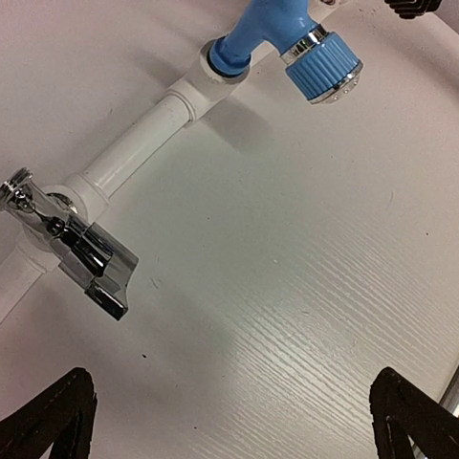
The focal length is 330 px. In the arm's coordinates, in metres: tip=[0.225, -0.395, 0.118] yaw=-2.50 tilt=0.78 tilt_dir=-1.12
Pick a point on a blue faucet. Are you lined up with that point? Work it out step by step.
Blue faucet: pixel (273, 38)
Spot straight below the gripper: (204, 357)
Offset right in the image ≈ 0.021 m
Offset up in the image ≈ 0.164 m
Image right, in the arm's axes = (cos(yaw), sin(yaw)) = (cos(-2.50), sin(-2.50)) = (-0.801, -0.598)
Image up, in the arm's axes = (-sin(yaw), cos(yaw)) = (0.598, -0.801)
Move = offset right * image right + offset up * image up = 0.021 * (-0.801, -0.598) + 0.164 * (0.598, -0.801) = (0.081, -0.144) m
Goal = tip + move = (0.225, -0.395) + (0.081, -0.144) = (0.306, -0.539) m
Length of the move = sqrt(0.081^2 + (-0.144)^2) = 0.165 m
Lined up (within 0.02 m)? 0.165 >= 0.02, so no
